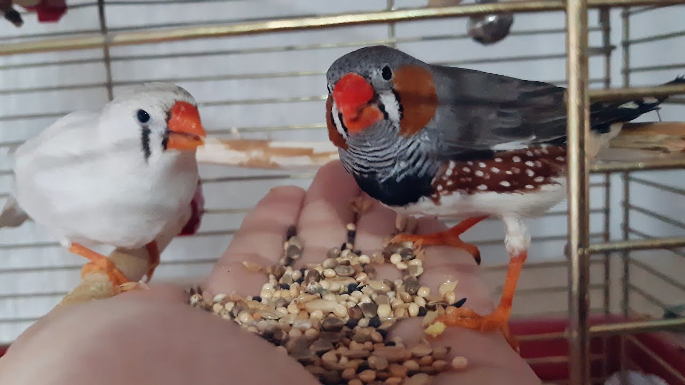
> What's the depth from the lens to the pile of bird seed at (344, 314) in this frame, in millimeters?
139 millimeters
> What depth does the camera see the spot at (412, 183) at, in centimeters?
13.2 centimeters
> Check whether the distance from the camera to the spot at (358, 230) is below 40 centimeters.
yes
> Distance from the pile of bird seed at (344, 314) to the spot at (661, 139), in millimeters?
79 millimeters
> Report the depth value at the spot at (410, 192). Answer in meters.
0.133 meters
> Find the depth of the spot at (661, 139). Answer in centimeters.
13.4 centimeters
